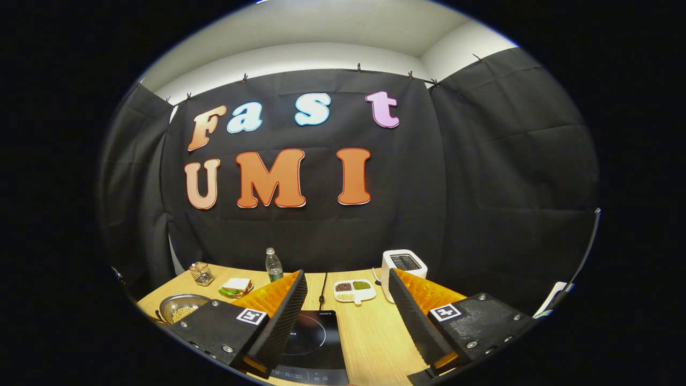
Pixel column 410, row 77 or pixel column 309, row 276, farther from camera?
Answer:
pixel column 410, row 77
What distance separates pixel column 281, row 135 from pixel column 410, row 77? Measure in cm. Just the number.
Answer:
99.1
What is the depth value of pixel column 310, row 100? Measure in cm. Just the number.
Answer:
77.3
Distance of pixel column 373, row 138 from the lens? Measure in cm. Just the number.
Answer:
81.7
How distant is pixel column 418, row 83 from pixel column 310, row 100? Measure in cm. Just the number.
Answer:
77.8
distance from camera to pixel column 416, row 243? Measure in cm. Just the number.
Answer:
85.5
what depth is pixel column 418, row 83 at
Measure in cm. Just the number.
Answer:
86.0
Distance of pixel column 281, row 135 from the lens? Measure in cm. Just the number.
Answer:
76.1
